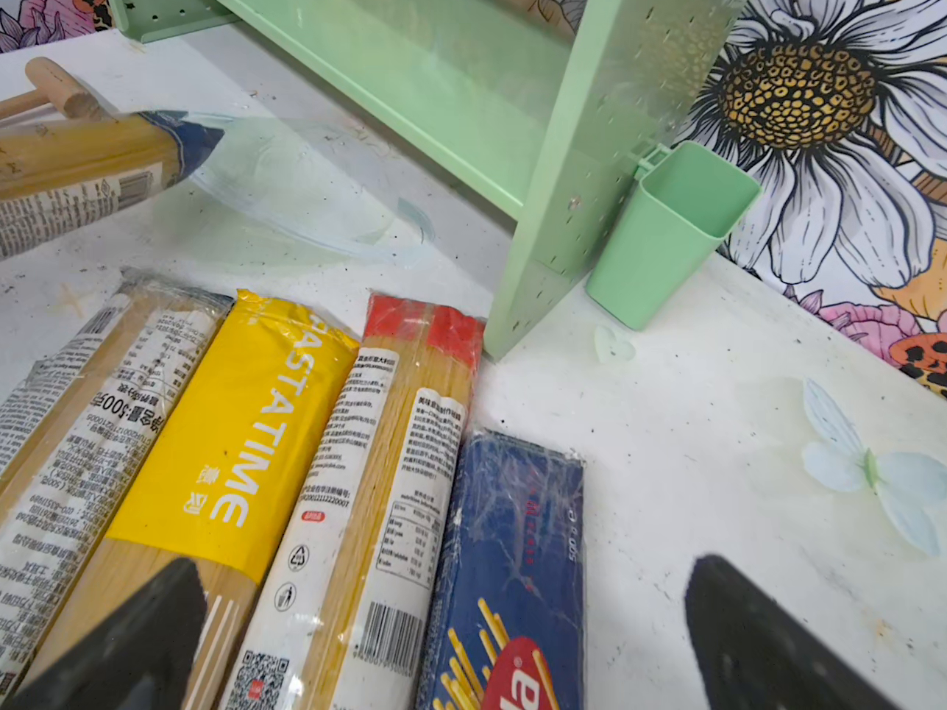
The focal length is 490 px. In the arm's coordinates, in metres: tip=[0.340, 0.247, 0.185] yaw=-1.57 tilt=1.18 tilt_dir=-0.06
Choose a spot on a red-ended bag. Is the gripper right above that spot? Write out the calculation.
Red-ended bag: at (366, 484)
Where the gripper would land: (389, 673)
Error right in the picture ≈ -0.017 m
Error up in the picture ≈ 0.073 m
Picture right, in the arm's axes = (cos(yaw), sin(yaw)) = (cos(-1.57), sin(-1.57)) = (0.001, -1.000)
Picture up, in the arm's axes = (-sin(yaw), cos(yaw)) = (1.000, 0.001)
Move = error right × picture right + error up × picture up = -0.017 × (0.001, -1.000) + 0.073 × (1.000, 0.001) = (0.073, 0.017) m
New position = tip + move = (0.340, 0.247) + (0.073, 0.017) = (0.413, 0.264) m
Distance to move = √(0.073² + 0.017²) = 0.075 m
Lined up (within 0.02 m)? 0.075 ≥ 0.02, so no
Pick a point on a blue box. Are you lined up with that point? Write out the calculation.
Blue box: at (516, 560)
Where the gripper would land: (389, 673)
Error right in the picture ≈ 0.056 m
Error up in the picture ≈ 0.041 m
Picture right, in the arm's axes = (cos(yaw), sin(yaw)) = (cos(-1.57), sin(-1.57)) = (0.001, -1.000)
Picture up, in the arm's axes = (-sin(yaw), cos(yaw)) = (1.000, 0.001)
Move = error right × picture right + error up × picture up = 0.056 × (0.001, -1.000) + 0.041 × (1.000, 0.001) = (0.041, -0.056) m
New position = tip + move = (0.340, 0.247) + (0.041, -0.056) = (0.381, 0.191) m
Distance to move = √(0.041² + (-0.056)²) = 0.069 m
Lined up (within 0.02 m)? 0.069 ≥ 0.02, so no
